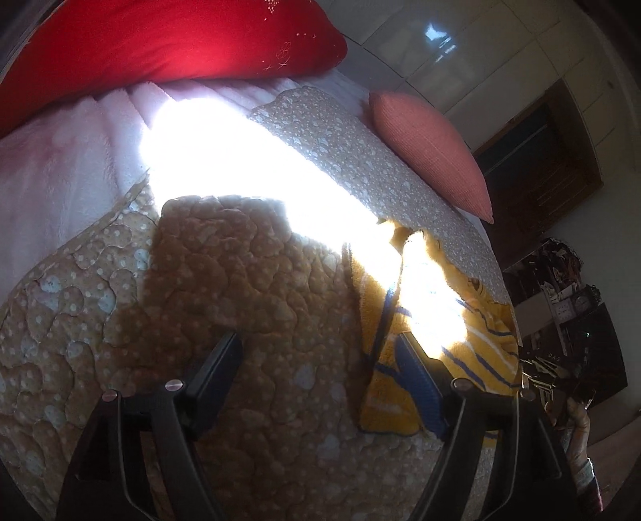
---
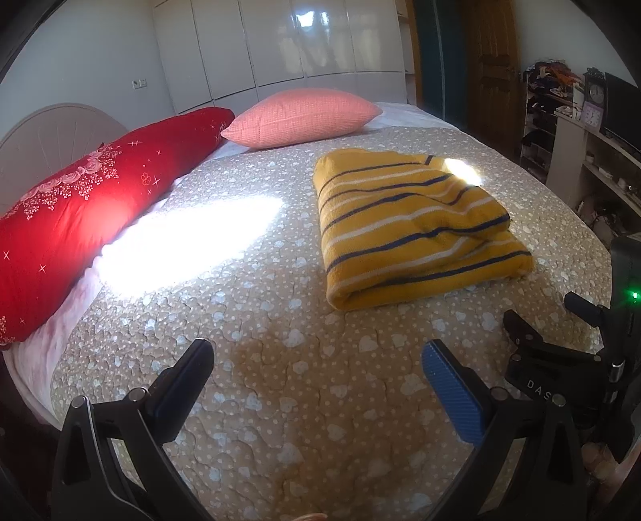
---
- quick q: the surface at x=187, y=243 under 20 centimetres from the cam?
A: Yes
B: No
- B: No
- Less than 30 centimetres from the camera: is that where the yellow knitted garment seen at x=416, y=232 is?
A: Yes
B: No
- A: Yes
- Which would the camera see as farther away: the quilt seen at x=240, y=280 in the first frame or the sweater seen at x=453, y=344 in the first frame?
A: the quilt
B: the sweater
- B: the sweater
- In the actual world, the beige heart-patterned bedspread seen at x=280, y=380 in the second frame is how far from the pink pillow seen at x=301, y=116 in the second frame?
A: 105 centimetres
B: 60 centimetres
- B: 60 centimetres
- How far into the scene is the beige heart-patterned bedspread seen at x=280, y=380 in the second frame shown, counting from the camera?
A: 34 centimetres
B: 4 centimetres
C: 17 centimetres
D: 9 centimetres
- C: 17 centimetres
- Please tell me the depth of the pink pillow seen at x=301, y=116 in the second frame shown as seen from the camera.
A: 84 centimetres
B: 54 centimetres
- B: 54 centimetres
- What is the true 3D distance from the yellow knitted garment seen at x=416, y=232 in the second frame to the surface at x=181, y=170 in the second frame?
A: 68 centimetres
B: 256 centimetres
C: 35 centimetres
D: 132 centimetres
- A: 68 centimetres
